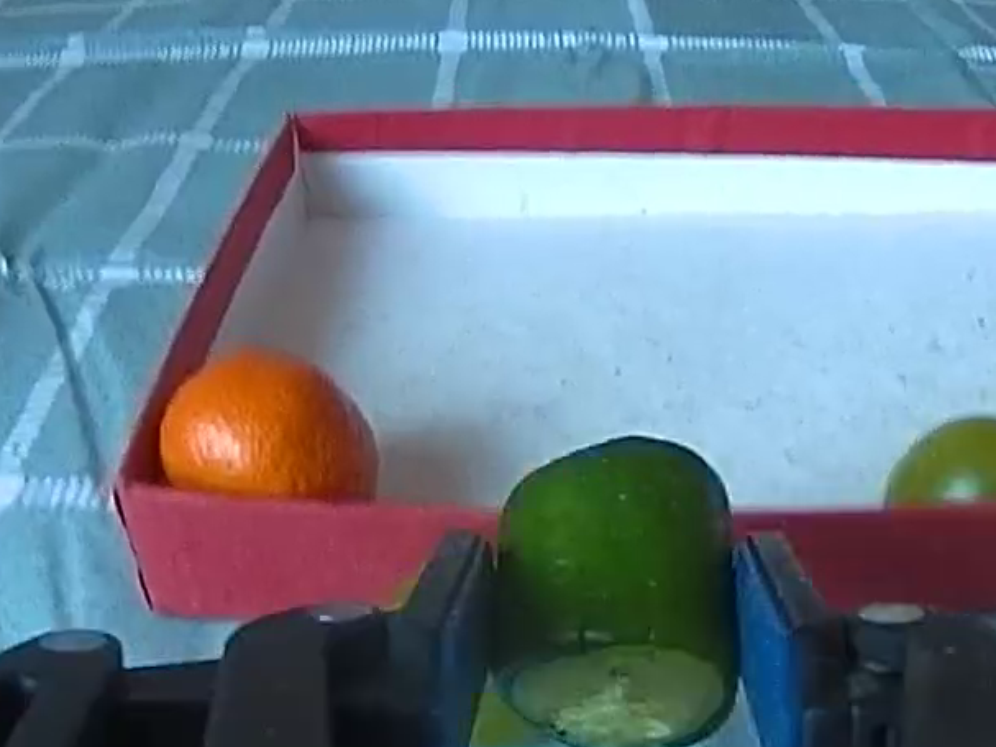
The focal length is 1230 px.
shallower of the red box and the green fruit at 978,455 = green fruit
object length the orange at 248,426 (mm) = 40
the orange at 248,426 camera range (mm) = 216
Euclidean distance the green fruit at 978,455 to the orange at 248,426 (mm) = 138
